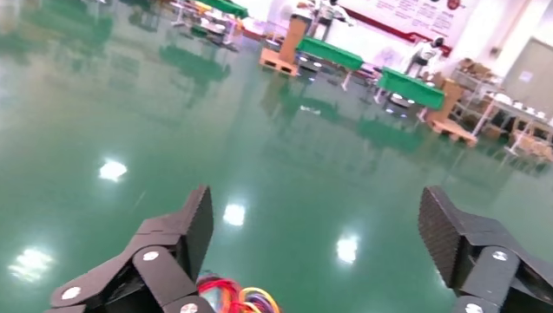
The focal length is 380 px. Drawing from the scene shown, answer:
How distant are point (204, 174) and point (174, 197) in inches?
14.81

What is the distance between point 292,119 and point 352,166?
35.93 inches

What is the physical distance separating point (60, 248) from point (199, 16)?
5555 mm

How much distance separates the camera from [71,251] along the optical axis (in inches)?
64.90

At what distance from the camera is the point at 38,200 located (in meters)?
1.84

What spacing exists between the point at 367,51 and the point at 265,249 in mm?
5584

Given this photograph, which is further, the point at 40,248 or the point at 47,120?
the point at 47,120

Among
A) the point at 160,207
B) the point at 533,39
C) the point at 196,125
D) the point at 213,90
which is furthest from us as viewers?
the point at 533,39

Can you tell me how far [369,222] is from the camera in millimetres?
2768

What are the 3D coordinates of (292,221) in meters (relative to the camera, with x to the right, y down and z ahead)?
(0.105, 0.426, 2.449)

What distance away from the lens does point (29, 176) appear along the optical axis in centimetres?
196.9

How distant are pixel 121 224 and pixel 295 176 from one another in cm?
144.3

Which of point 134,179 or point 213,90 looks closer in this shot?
point 134,179

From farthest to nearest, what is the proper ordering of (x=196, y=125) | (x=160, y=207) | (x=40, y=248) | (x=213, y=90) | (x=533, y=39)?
(x=533, y=39) > (x=213, y=90) > (x=196, y=125) > (x=160, y=207) > (x=40, y=248)

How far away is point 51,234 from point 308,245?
1350 mm

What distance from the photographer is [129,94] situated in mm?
3254

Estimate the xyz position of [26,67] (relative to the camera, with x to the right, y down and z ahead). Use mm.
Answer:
(-1922, -685, 3021)

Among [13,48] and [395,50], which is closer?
[13,48]

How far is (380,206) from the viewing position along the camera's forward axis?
3.02m

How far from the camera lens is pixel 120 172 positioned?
225.9 centimetres

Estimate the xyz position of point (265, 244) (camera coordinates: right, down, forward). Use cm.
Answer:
(-6.3, 51.4, 217.0)

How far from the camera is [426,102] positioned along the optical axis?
5.57m

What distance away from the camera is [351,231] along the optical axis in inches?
101.57
